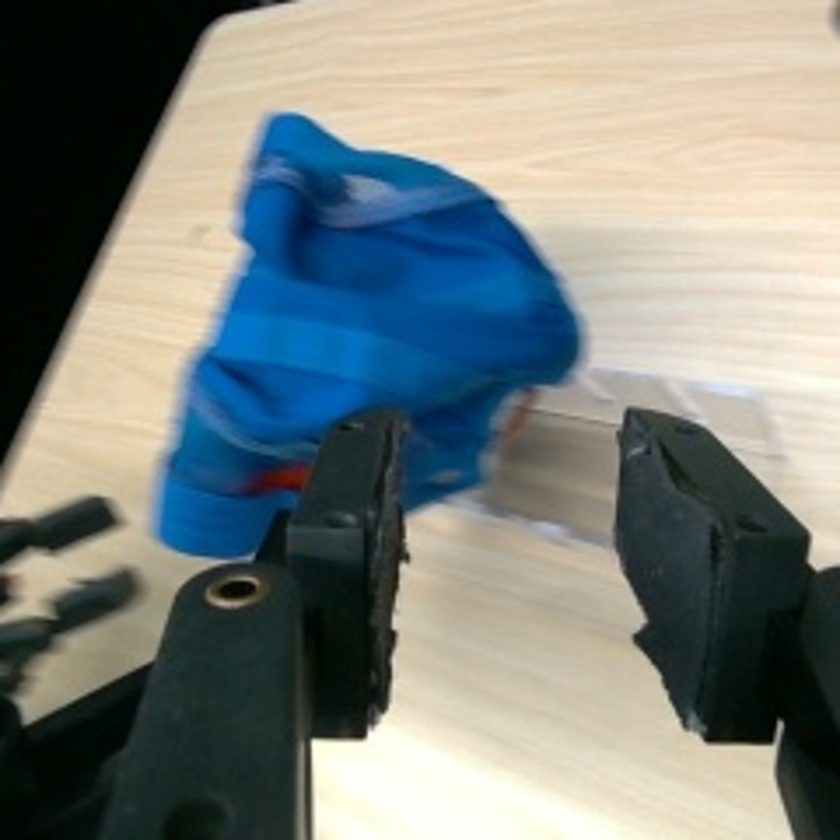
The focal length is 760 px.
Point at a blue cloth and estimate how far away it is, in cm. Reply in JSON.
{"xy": [379, 362], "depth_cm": 20.8}
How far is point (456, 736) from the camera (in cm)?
34.6
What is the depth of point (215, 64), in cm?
64.9
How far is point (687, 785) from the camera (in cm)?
29.3
